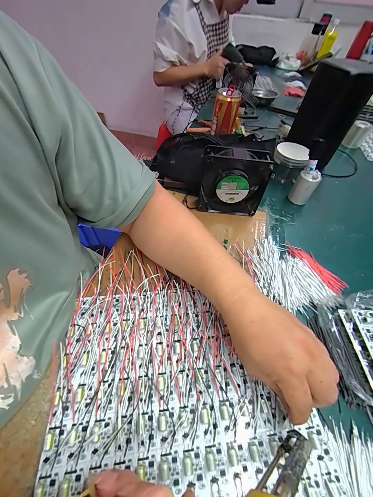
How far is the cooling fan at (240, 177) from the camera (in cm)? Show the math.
Edges: (201, 173), (269, 182)
Actual span ≈ 13.0 cm
Span in pixels = √((269 − 201)² + (182 − 173)²) = 69 px
Focal length ≈ 210 px
Distance from the camera = focal length × actual span / span in pixels = 210 × 13.0 / 69 = 39.6 cm
